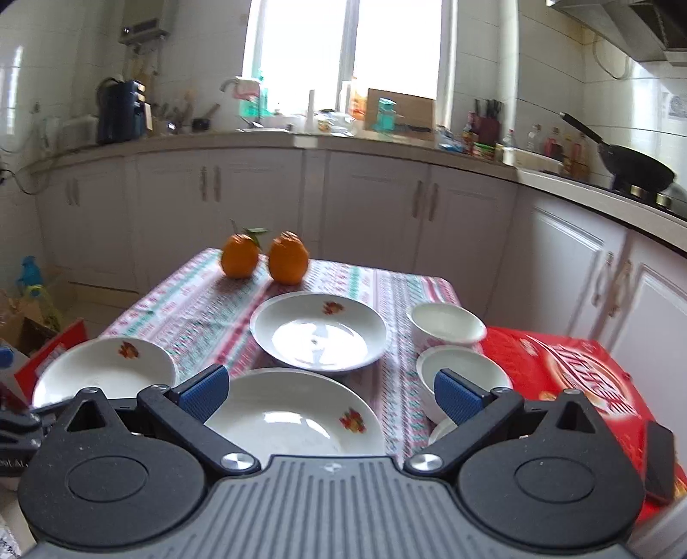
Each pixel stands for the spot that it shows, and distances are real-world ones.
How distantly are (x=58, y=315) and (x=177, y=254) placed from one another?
631 mm

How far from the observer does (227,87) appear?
126.0 centimetres

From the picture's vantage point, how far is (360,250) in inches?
49.66

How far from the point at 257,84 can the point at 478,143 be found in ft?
3.64

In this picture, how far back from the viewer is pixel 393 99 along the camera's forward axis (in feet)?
4.48

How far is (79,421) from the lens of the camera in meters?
0.06

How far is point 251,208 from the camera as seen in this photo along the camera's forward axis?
1.21 m

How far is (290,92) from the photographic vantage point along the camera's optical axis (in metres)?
1.49

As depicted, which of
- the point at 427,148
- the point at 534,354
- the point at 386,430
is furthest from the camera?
the point at 427,148

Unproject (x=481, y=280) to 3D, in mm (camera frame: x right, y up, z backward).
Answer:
(639, 65, -1266)

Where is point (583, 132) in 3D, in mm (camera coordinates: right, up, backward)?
(748, 484, -637)

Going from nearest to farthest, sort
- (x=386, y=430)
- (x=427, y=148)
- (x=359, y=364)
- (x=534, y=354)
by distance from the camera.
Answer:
(x=386, y=430), (x=359, y=364), (x=534, y=354), (x=427, y=148)

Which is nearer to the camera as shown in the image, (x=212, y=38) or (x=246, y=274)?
(x=246, y=274)

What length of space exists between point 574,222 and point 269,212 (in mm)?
1080

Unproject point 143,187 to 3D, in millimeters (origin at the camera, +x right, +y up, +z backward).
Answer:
(-834, 475, -1179)

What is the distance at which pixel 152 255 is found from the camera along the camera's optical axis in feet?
4.35

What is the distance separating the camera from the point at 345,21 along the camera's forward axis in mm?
1279

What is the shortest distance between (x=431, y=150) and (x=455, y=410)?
1.12m

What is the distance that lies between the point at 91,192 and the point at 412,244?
1.54 metres

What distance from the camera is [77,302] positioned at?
4.699 feet

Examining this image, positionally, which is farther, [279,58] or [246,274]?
[279,58]

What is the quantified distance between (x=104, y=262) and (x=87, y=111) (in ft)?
3.47

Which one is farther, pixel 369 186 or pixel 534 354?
pixel 369 186
